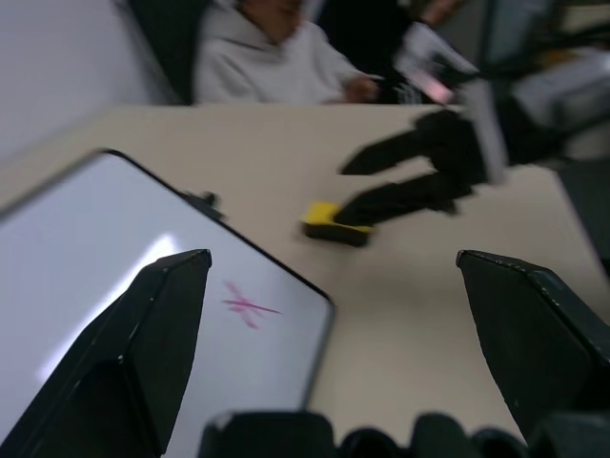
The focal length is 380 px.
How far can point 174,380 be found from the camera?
0.08m

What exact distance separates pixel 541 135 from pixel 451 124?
54mm

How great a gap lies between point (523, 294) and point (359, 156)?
254 millimetres

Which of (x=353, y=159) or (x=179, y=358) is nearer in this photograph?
(x=179, y=358)

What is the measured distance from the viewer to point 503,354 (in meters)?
0.08

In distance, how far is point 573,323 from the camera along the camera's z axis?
6.4 cm

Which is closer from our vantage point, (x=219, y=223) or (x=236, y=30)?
(x=219, y=223)

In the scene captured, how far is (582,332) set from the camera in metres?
0.06

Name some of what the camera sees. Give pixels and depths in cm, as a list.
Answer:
- light hoodie [277,56]: 87.8 cm

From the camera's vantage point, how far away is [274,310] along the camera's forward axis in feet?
0.85

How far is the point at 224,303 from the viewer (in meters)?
0.24

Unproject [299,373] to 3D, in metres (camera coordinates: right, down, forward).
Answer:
(-0.003, 0.094, 0.247)

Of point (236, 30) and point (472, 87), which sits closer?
point (472, 87)

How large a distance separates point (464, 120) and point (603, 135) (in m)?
0.08

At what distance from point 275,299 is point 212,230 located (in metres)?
0.07

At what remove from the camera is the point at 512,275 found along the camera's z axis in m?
0.08

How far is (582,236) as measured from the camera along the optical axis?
0.36 m

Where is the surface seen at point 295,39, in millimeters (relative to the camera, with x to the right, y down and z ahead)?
(-19, -453, 882)
